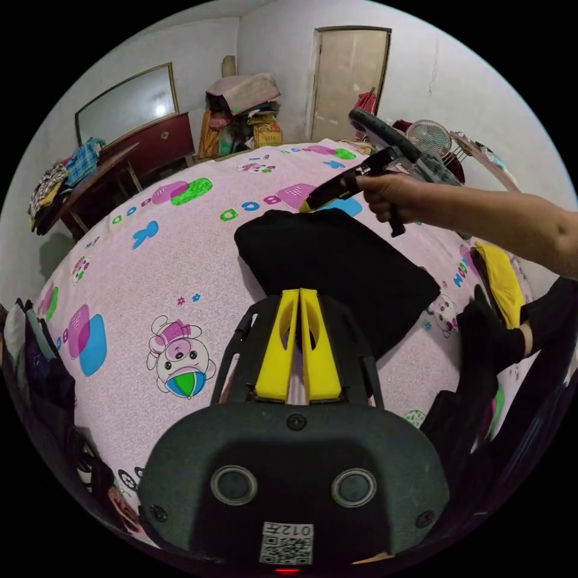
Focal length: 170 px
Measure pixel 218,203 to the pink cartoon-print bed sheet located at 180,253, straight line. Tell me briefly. Just about 19.8 centimeters.
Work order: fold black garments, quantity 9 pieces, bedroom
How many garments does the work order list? 9 pieces
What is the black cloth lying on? The pink printed bed sheet
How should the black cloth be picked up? Pinch an edge and lift gently
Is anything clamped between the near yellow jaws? No, they look closed and empty
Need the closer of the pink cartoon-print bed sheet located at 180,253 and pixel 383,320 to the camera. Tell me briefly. Pixel 383,320 sits closer.
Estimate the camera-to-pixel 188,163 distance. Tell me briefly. Depth: 217.7 centimeters.
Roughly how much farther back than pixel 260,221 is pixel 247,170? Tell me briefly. Something like 22.4 centimeters.
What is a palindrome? It is a word or phrase that reads the same forwards and backwards.
